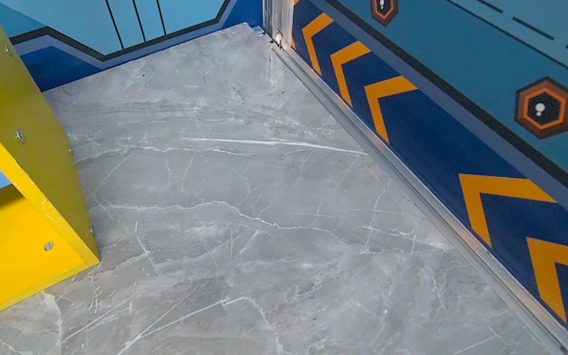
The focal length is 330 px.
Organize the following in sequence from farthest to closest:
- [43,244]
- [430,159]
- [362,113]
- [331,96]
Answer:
[331,96] → [362,113] → [430,159] → [43,244]

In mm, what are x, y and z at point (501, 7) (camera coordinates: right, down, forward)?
(174, -130, 313)

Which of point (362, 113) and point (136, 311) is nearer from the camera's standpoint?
point (136, 311)

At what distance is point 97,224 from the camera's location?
0.337 m

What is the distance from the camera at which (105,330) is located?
0.275 m

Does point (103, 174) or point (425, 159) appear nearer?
point (103, 174)

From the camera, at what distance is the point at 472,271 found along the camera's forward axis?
1.097 feet

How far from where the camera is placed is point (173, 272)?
0.313m

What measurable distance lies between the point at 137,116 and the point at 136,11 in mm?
166

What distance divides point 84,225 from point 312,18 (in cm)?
43.9

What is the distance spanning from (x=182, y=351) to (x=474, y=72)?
35.8 cm

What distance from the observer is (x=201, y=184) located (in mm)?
376

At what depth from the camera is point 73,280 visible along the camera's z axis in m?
0.299

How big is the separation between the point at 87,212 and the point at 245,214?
0.179 meters

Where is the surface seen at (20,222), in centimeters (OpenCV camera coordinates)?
(-28.6, 4.6, 31.8)

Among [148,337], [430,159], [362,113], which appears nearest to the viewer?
[148,337]

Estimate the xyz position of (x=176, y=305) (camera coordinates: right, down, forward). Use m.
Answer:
(-0.101, 0.112, 0.294)

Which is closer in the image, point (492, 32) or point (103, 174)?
point (492, 32)

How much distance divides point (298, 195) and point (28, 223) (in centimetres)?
29.6

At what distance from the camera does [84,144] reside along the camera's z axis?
0.406 metres

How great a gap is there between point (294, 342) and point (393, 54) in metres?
0.325

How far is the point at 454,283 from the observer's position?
0.326 metres

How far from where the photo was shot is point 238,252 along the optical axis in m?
0.329
